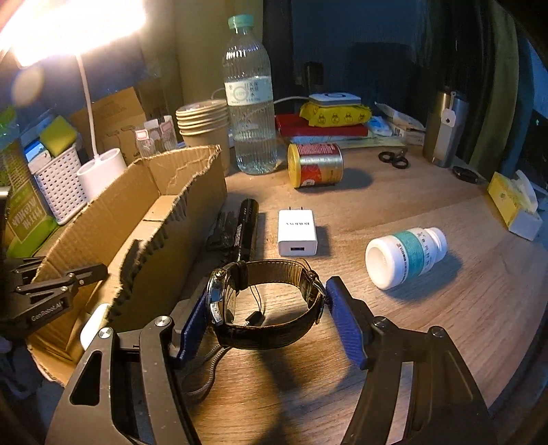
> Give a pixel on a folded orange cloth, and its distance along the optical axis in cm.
This image doesn't seem to have a folded orange cloth in it.
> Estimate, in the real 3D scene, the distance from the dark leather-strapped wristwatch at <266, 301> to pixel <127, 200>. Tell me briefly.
Close to 20.4 centimetres.
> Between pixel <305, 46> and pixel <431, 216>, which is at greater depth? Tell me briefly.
Probably pixel <305, 46>.
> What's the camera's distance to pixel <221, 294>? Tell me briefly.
About 9.9 centimetres from the camera.
